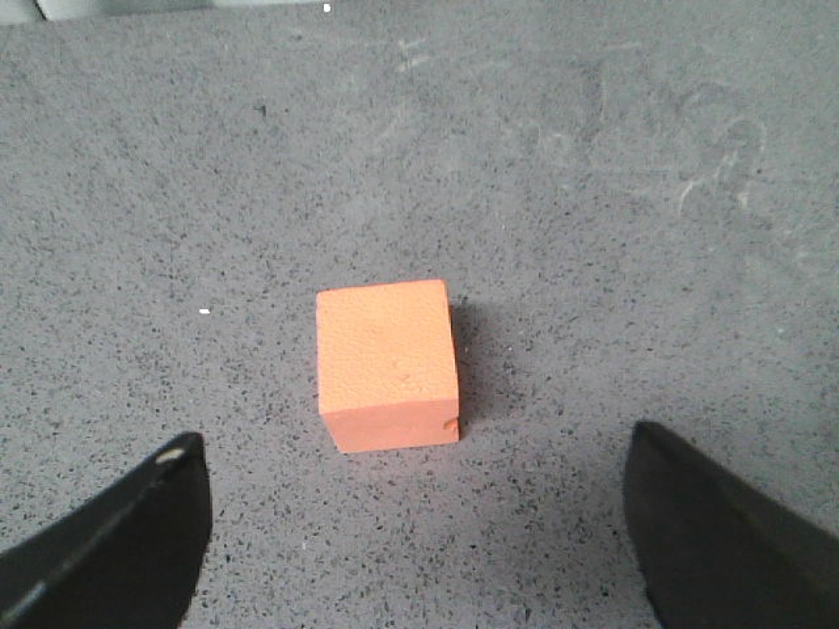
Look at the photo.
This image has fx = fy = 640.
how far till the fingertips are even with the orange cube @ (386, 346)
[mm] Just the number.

160

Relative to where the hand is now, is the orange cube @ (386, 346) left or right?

left

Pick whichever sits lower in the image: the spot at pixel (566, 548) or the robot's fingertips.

the spot at pixel (566, 548)

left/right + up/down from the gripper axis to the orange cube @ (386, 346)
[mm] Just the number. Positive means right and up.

(-17, -48)

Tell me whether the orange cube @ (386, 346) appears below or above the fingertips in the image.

above

